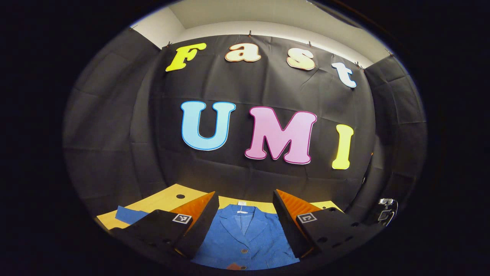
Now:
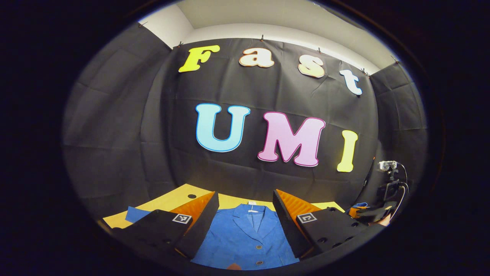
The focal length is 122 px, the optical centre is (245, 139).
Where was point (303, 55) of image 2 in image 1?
[292, 49]
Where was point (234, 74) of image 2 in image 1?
[220, 70]
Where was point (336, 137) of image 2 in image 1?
[329, 132]
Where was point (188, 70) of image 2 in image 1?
[174, 69]
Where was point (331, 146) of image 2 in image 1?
[325, 141]
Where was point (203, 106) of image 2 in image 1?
[188, 104]
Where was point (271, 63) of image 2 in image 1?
[258, 57]
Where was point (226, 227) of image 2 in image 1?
[212, 228]
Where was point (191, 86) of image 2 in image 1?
[177, 84]
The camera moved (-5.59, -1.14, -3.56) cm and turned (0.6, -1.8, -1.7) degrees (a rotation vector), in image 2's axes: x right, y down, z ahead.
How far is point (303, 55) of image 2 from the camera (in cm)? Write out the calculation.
Same point in image 1: (292, 49)
Lens distortion: too large to triangulate
Depth ≈ 62.4 cm
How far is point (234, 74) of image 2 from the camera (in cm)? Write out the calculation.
Same point in image 1: (220, 70)
Lens distortion: too large to triangulate
Depth ≈ 70.5 cm
